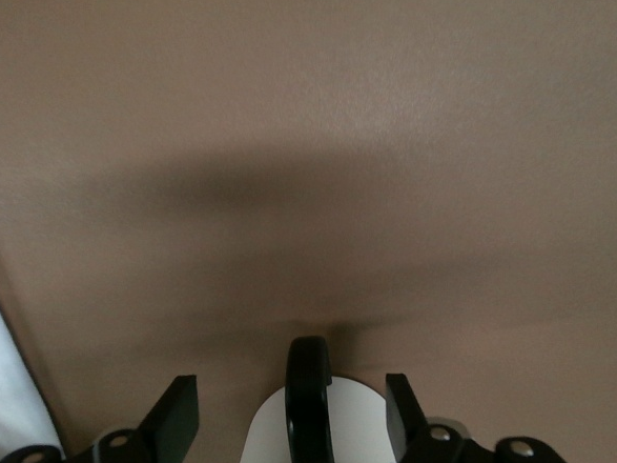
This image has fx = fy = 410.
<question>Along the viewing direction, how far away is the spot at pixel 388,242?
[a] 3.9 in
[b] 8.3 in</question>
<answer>[b]</answer>
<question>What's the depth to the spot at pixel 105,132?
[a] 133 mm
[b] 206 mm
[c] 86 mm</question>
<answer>[b]</answer>
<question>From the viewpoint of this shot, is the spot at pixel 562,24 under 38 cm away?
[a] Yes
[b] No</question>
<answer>[a]</answer>
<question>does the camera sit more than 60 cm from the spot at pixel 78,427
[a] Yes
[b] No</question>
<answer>[b]</answer>
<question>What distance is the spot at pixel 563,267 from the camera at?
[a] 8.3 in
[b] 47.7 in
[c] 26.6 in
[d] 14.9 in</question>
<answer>[a]</answer>
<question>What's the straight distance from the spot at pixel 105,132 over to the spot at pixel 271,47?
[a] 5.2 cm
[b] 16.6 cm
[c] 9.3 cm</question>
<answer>[c]</answer>
